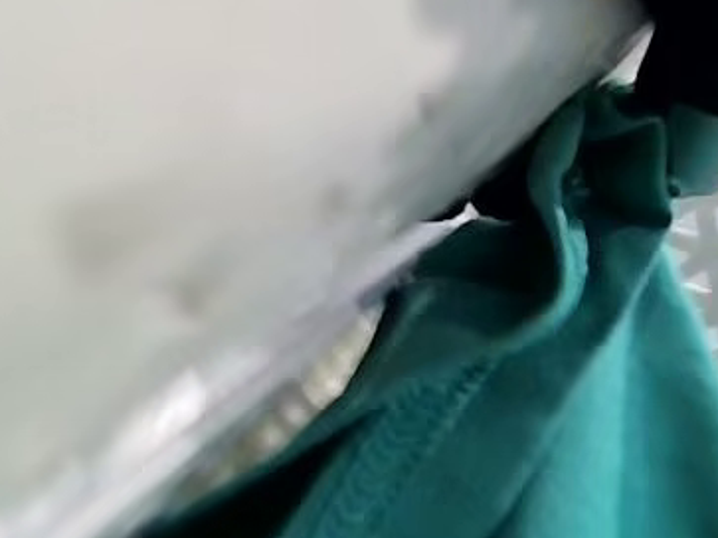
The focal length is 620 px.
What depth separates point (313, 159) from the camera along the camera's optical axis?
0.208ft

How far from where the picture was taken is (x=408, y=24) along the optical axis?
2.40 inches

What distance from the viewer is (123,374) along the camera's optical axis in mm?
67

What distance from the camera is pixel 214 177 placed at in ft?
0.193

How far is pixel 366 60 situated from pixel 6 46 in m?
0.030

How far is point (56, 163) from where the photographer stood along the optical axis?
51 mm

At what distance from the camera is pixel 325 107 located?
0.061m

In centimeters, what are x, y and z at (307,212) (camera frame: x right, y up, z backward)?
(-0.6, 0.6, -6.8)

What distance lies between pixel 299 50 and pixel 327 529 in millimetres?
50

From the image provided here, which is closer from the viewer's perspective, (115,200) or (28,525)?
(115,200)

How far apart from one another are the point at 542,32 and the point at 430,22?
1.7cm

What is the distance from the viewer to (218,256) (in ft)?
0.213

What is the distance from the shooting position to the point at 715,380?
86 mm

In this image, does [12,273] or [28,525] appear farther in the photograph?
[28,525]

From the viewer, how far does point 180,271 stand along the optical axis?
0.064 meters

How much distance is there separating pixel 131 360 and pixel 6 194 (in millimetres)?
23

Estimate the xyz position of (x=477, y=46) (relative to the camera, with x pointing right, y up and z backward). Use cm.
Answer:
(1.3, 2.5, -6.7)

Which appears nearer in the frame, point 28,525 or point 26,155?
point 26,155

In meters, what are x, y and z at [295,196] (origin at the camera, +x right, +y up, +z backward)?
(-0.007, 0.008, -0.065)

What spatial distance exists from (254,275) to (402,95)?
1.01 inches
